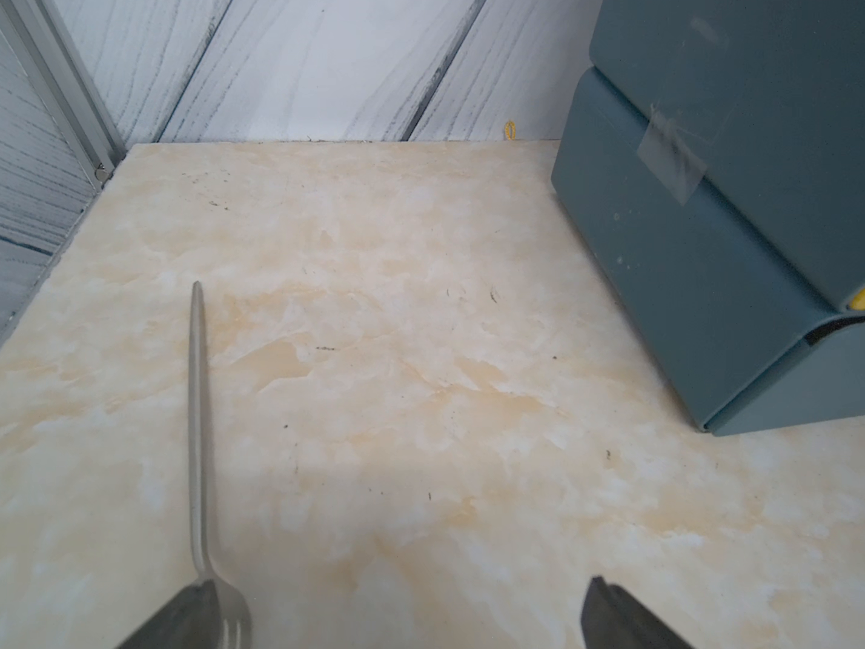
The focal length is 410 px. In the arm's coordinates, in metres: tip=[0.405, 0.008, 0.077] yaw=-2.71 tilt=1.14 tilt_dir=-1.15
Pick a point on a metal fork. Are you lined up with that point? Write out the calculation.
Metal fork: at (198, 422)
Spot straight below the gripper: (387, 636)
Gap right in the picture ≈ -0.089 m
Gap up in the picture ≈ 0.081 m
Picture right, in the arm's axes = (cos(yaw), sin(yaw)) = (cos(-2.71), sin(-2.71)) = (-0.908, -0.418)
Picture up, in the arm's axes = (-sin(yaw), cos(yaw)) = (0.418, -0.908)
Move = gap right × picture right + gap up × picture up = -0.089 × (-0.908, -0.418) + 0.081 × (0.418, -0.908) = (0.115, -0.036) m
New position = tip + move = (0.405, 0.008) + (0.115, -0.036) = (0.520, -0.028) m
Length of the move = √(0.115² + (-0.036)²) = 0.121 m
Lined up (within 0.02 m)? 0.121 ≥ 0.02, so no
